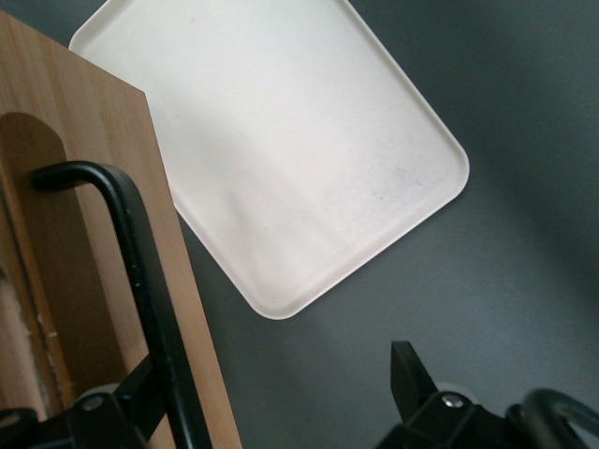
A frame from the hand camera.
How much distance separates the camera from the point at x=150, y=299? I need it in inches. A rough figure will do.
Answer:
5
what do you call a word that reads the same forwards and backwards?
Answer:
It's called a palindrome.
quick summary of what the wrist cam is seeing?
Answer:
A white rounded-corner tray on a dark grey surface, with a wooden piece and a curved black bar at the left and black gripper-like parts along the bottom edge.
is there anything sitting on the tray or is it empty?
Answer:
The visible part of the tray is empty, apart from some faint marks.
When you look at this photo, can you tell me which of the two, point x=202, y=124 or point x=103, y=114, is positioned farther away from the camera that took it?
Answer:
point x=202, y=124
Tell me if point x=391, y=225 is farther away than point x=456, y=435.
Answer:
Yes.
From the camera, how far is point x=445, y=173? I need it in inches. A rough figure will do.
Answer:
14
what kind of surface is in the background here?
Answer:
It's a plain, dark grey surface.
